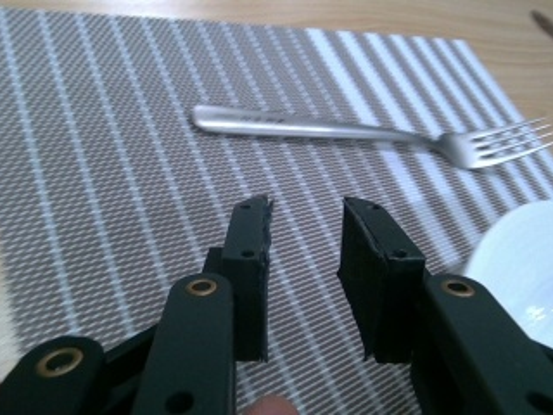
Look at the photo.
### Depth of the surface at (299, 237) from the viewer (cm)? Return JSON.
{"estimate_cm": 14.2}

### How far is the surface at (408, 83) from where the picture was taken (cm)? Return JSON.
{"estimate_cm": 22.4}

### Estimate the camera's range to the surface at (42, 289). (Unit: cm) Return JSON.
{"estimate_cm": 10.1}

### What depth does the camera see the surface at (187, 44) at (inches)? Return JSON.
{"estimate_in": 6.5}

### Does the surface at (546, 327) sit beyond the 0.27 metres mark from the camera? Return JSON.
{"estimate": false}

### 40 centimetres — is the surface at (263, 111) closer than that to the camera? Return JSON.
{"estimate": true}

